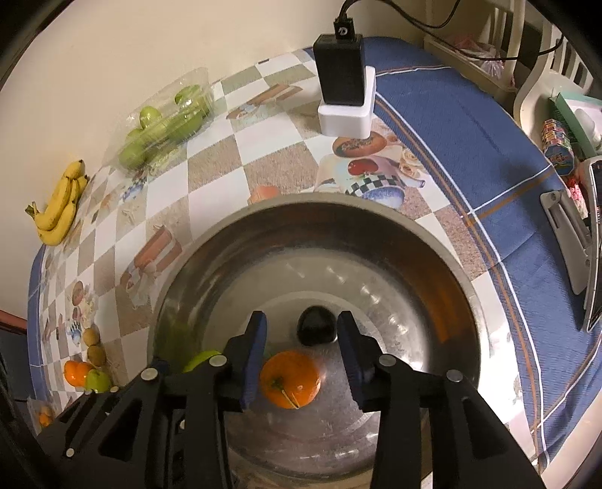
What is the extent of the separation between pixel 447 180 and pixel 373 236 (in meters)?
0.099

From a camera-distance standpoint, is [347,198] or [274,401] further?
[347,198]

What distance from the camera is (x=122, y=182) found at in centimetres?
27.5

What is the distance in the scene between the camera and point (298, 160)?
0.666 feet

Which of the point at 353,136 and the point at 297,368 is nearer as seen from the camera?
the point at 297,368

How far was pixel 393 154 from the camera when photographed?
18.4 cm

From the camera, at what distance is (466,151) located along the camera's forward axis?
0.168m

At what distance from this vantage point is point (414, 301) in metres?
0.141

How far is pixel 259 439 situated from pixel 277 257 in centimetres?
14.6

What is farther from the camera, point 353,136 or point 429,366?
point 353,136

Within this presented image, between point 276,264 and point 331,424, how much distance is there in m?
0.126

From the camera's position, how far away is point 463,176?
0.162 m

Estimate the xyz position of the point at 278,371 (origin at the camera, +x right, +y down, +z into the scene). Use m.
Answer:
(-0.013, 0.065, 0.122)

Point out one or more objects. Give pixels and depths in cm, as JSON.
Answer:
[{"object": "dark plum-like fruit", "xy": [315, 330], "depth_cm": 13.5}, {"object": "white block", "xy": [346, 121], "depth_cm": 18.2}, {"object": "orange", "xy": [291, 379], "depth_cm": 11.8}]

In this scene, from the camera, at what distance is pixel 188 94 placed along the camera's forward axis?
257mm

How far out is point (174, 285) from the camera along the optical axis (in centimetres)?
15.6

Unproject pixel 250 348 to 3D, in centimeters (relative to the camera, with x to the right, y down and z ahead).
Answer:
(-2.0, 3.7, 8.8)

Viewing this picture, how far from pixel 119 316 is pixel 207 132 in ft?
0.829
